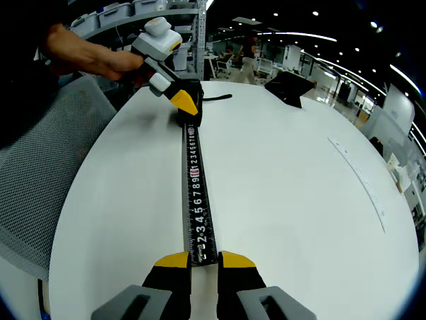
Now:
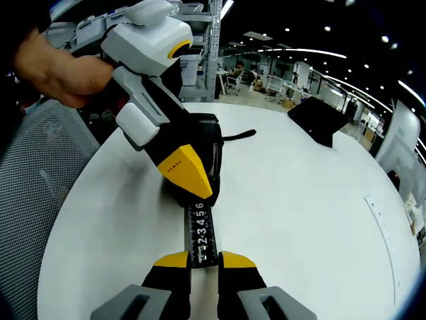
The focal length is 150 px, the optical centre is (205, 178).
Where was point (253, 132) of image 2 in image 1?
[230, 95]
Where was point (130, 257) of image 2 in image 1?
[148, 152]
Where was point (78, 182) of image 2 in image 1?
[104, 130]
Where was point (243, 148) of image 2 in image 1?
[221, 104]
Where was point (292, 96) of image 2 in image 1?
hidden
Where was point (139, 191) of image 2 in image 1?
[152, 125]
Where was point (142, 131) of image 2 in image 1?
[160, 82]
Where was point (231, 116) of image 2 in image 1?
[214, 88]
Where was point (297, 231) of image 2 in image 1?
[256, 141]
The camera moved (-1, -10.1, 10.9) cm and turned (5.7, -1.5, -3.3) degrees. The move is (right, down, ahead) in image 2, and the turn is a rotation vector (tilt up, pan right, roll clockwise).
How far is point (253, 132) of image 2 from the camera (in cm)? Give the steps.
Match in image 1: (230, 95)
Lens distortion: too large to triangulate
Estimated depth ≈ 31.2 cm
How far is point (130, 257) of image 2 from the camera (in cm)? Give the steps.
Match in image 1: (148, 152)
Lens distortion: too large to triangulate
Estimated depth ≈ 11.9 cm
